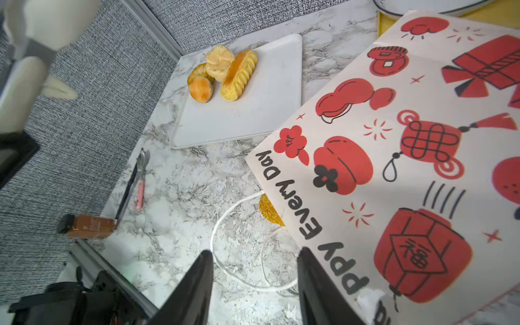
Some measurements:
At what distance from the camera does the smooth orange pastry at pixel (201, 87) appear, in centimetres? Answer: About 51 centimetres
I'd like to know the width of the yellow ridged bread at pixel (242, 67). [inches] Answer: About 2 inches
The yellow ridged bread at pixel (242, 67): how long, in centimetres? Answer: About 15 centimetres
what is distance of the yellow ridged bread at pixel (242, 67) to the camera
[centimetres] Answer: About 48 centimetres
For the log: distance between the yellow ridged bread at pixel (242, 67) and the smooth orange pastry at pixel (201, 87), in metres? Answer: About 0.13 metres
